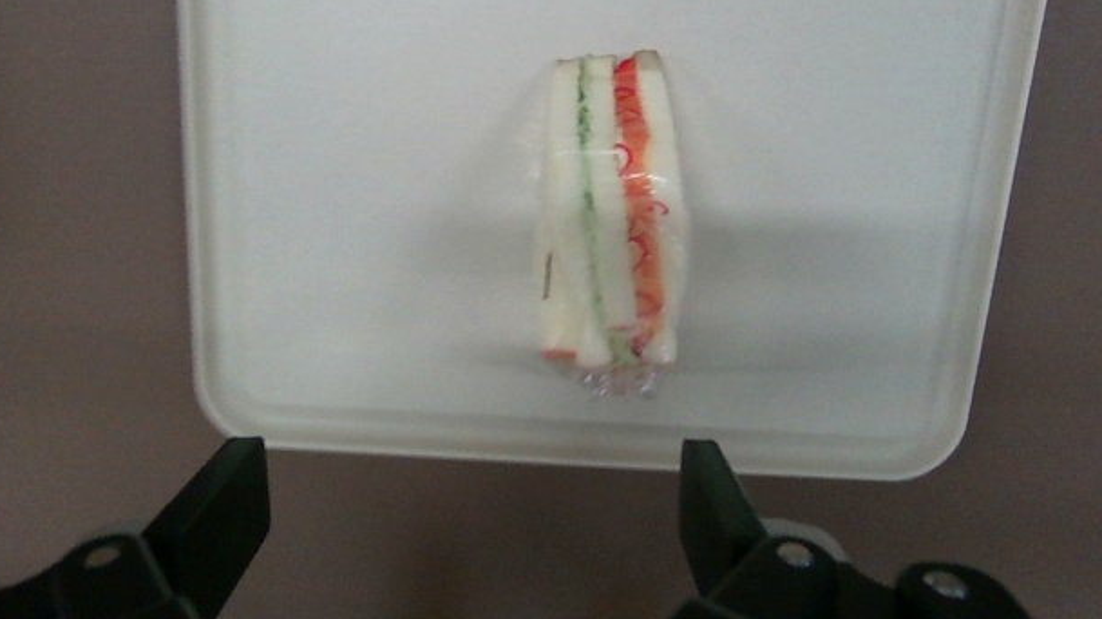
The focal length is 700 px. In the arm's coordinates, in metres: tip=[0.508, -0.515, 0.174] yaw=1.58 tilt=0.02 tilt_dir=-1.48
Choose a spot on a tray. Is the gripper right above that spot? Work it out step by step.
Tray: at (375, 28)
Where the gripper would land: (511, 271)
Offset right in the image: about -0.059 m
Offset up in the image: about 0.113 m
Image right, in the arm's axes = (cos(yaw), sin(yaw)) = (cos(1.58), sin(1.58)) = (-0.009, 1.000)
Image up, in the arm's axes = (-sin(yaw), cos(yaw)) = (-1.000, -0.009)
Move = offset right * image right + offset up * image up = -0.059 * (-0.009, 1.000) + 0.113 * (-1.000, -0.009) = (-0.112, -0.060) m
Goal = tip + move = (0.508, -0.515) + (-0.112, -0.060) = (0.396, -0.575) m
Distance to move = sqrt((-0.112)^2 + (-0.060)^2) = 0.127 m
Lined up (within 0.02 m)? 0.127 >= 0.02, so no
